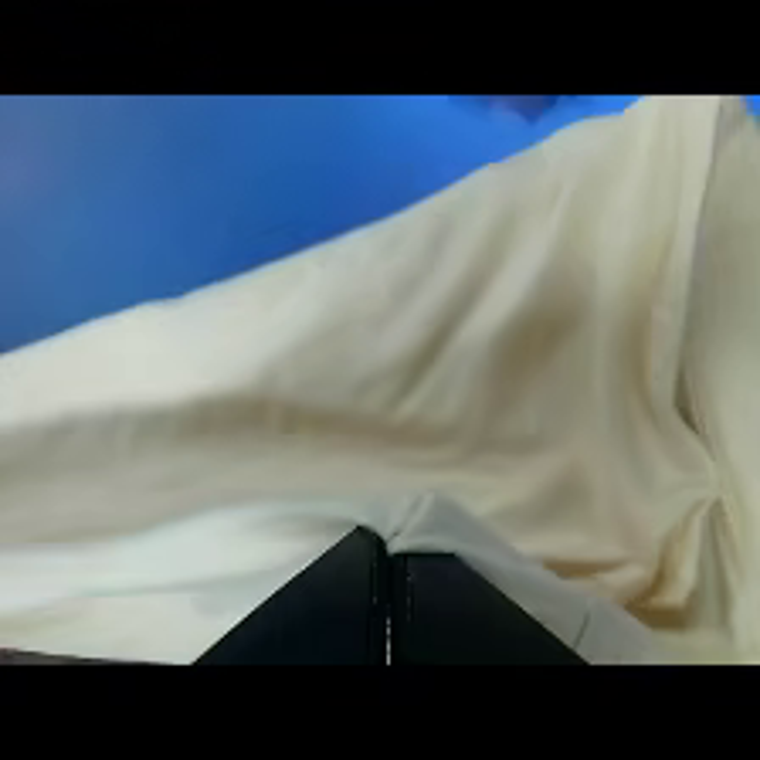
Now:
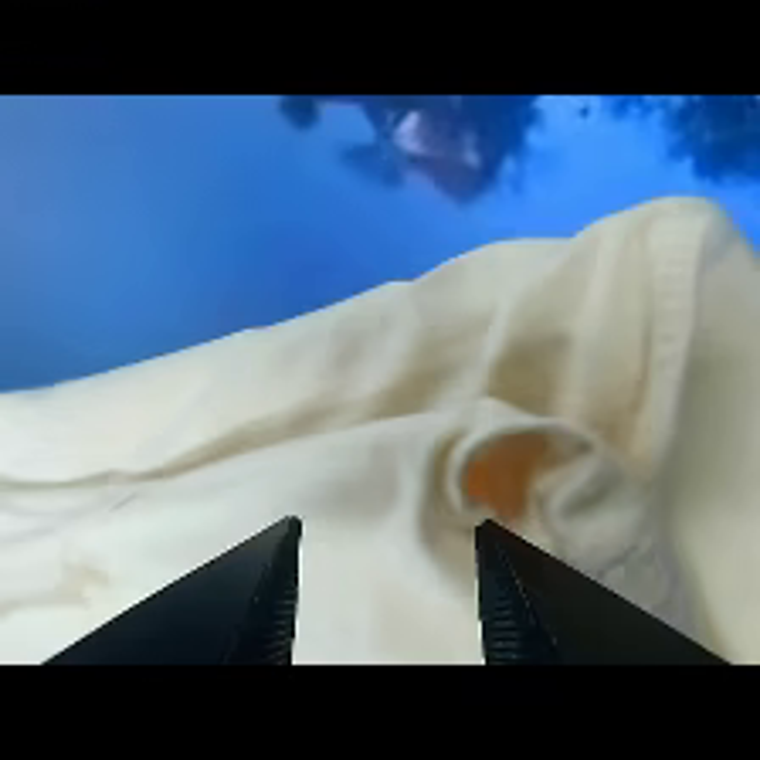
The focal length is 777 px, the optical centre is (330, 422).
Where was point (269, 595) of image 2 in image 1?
on the gripper
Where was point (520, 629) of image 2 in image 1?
on the gripper
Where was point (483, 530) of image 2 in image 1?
on the gripper
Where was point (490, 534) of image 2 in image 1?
on the gripper
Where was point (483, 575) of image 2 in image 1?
on the gripper
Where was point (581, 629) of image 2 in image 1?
on the gripper
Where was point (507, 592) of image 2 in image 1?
on the gripper
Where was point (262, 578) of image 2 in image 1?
on the gripper
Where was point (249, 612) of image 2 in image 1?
on the gripper
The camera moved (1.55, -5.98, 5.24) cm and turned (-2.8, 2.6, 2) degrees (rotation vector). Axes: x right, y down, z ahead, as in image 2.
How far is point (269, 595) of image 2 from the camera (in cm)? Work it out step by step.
Same point in image 1: it moves with the camera, so can't triangulate
Estimated depth ≈ 14.1 cm
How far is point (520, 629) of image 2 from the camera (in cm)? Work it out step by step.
Same point in image 1: it moves with the camera, so can't triangulate
Estimated depth ≈ 13.4 cm
